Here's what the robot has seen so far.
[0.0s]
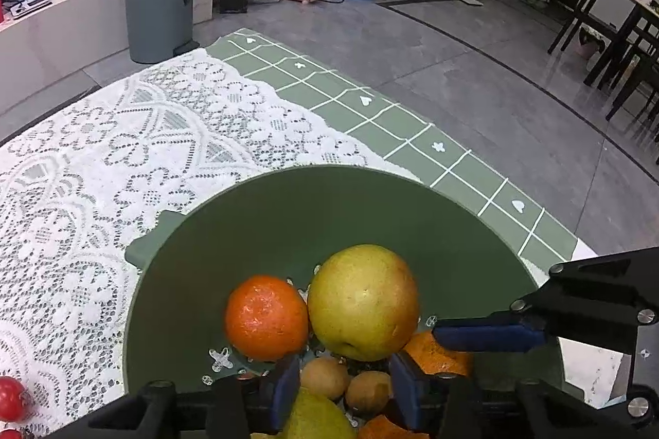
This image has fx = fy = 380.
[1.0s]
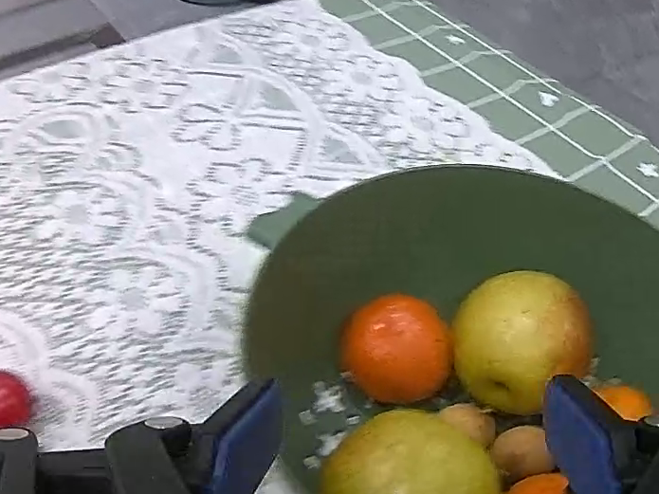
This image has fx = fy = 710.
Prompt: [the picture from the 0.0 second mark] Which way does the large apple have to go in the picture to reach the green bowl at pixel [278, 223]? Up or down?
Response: Up

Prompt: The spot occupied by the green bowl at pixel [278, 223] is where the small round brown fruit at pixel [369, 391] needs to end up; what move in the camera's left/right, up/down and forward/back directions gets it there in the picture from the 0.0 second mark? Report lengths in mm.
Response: Left by 50 mm, up by 90 mm, forward by 10 mm

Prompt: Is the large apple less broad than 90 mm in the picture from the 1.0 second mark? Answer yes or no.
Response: Yes

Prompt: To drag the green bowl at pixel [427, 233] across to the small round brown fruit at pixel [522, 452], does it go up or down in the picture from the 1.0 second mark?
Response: Down

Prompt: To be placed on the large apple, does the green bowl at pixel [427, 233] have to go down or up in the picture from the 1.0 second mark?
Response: Down

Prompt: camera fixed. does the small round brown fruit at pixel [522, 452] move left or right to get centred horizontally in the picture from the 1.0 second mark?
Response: Left

